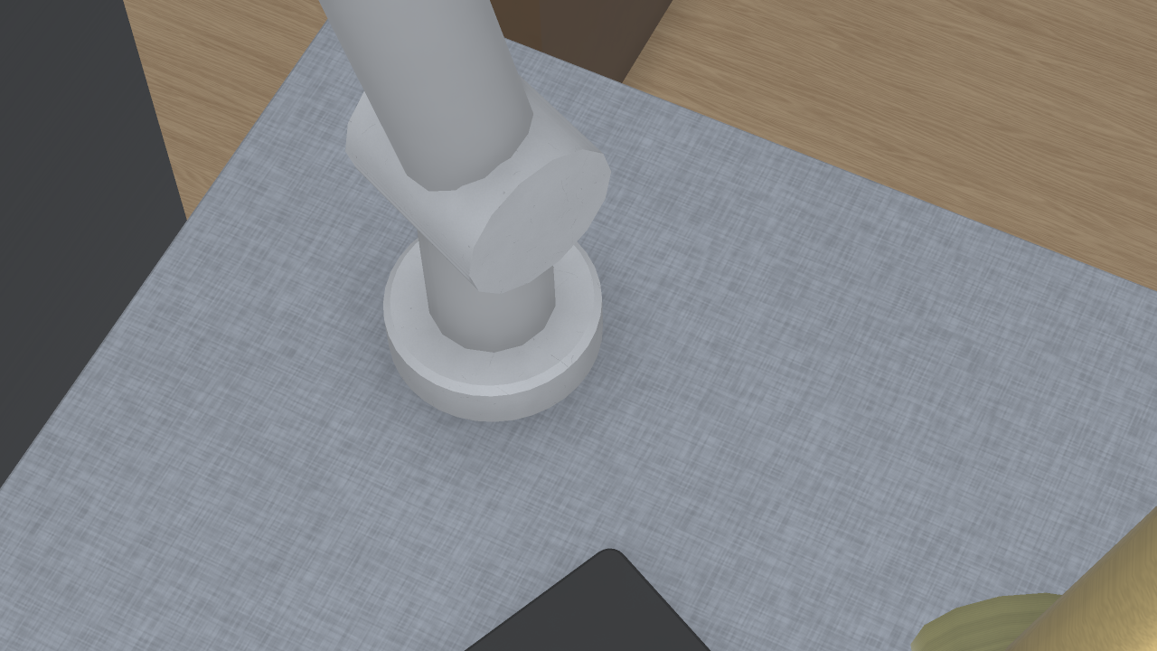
Depth reading at the surface at (938,650)? Report lengths in m.
around 0.71 m
dist the surface at (938,650) to the surface at (577,248)? Report lengths in m.
around 0.62 m
How far apart are the surface at (495,316) and the surface at (396,343) in real space, point to point? Report lengths in m.
around 0.07 m
What's the range from the camera to the surface at (396,343)? Report lengths in m.
around 1.29 m
does the surface at (504,643) sit further than 0.7 m away from the lens
Answer yes or no.
yes
Please report the distance between the lens and the surface at (964,640). Report lengths in m.
around 0.70 m
Report the depth value at the surface at (495,316). Report lengths in m.
around 1.25 m
Can you tell how far the surface at (577,248) is from the camera? Report lengths in m.
around 1.31 m
